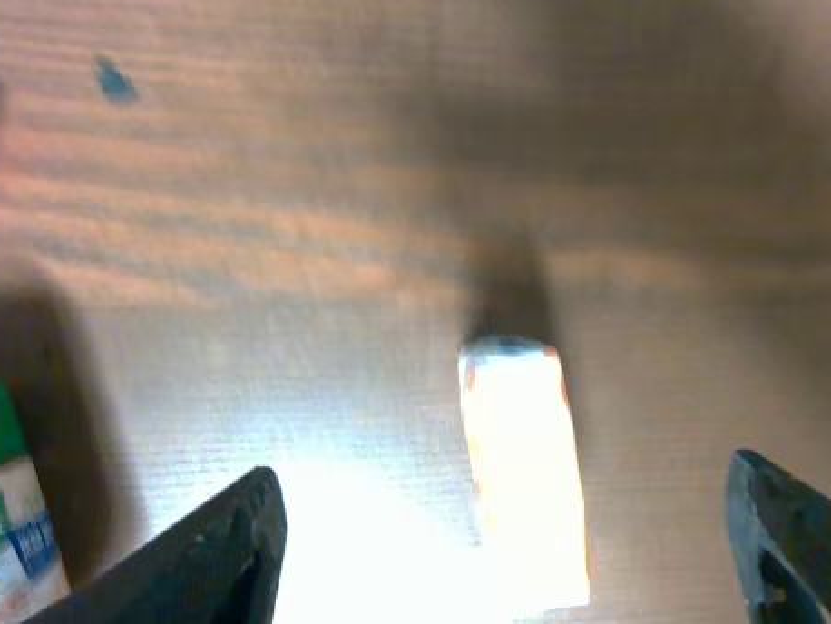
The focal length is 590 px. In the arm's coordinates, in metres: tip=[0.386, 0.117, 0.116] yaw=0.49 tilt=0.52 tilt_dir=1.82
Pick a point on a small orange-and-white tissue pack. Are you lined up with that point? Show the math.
Small orange-and-white tissue pack: pixel (516, 405)
Going straight down, the gripper lands at: (445, 414)
Gap right in the image ~ 0.016 m
Gap up in the image ~ 0.009 m
Image right, in the arm's axes = (cos(yaw), sin(yaw)) = (cos(0.49), sin(0.49)) = (0.882, 0.471)
Image up, in the arm's axes = (-sin(yaw), cos(yaw)) = (-0.471, 0.882)
Move = gap right * image right + gap up * image up = 0.016 * (0.882, 0.471) + 0.009 * (-0.471, 0.882) = (0.010, 0.015) m
New position = tip + move = (0.386, 0.117) + (0.010, 0.015) = (0.396, 0.132) m
Distance to move = sqrt(0.010**2 + 0.015**2) = 0.018 m
Lined up (within 0.02 m)? 0.018 < 0.02, so yes
